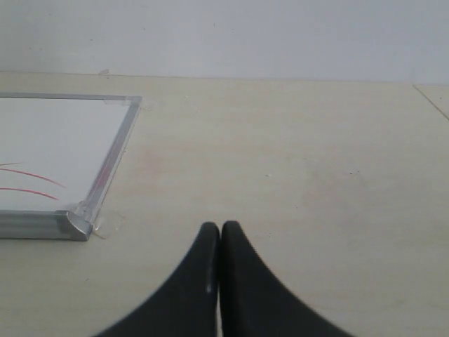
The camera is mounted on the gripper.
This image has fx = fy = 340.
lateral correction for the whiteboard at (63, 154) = left
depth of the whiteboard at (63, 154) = 425 millimeters
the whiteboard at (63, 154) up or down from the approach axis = down
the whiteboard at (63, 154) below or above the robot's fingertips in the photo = above
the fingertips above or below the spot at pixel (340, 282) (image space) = above
